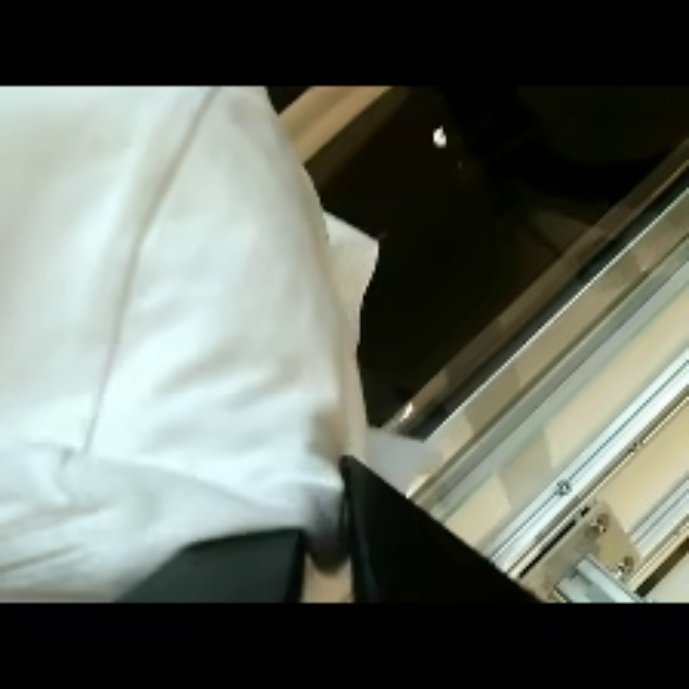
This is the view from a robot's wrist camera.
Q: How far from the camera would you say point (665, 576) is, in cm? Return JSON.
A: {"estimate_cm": 57}
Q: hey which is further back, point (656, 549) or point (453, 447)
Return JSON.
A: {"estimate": "point (656, 549)"}
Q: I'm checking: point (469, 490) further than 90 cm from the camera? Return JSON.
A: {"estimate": false}
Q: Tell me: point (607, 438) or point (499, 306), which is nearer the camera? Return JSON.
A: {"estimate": "point (499, 306)"}
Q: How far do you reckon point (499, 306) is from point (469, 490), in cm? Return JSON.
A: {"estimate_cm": 11}
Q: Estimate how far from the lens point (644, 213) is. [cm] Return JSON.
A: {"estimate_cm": 42}
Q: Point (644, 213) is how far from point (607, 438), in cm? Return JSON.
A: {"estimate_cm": 14}
